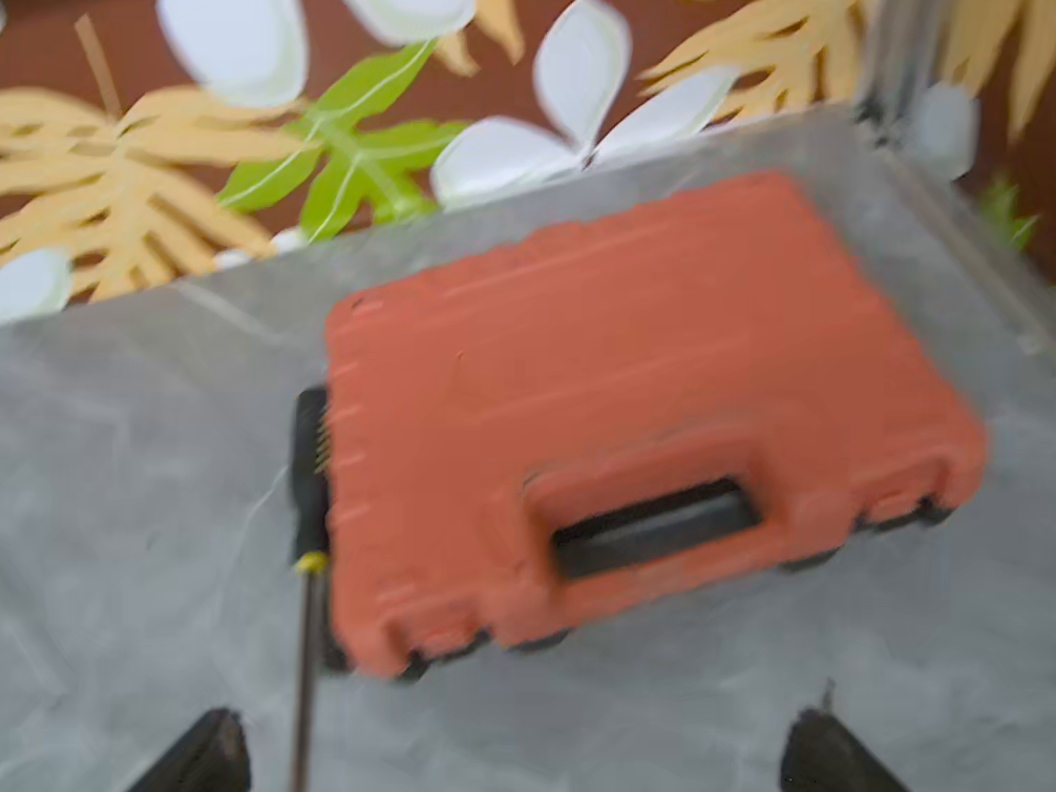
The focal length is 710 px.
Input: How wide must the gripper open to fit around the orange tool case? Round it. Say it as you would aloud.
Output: nineteen centimetres
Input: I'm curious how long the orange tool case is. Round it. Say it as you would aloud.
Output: twenty-six centimetres
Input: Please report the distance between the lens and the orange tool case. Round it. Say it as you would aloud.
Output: thirty-one centimetres
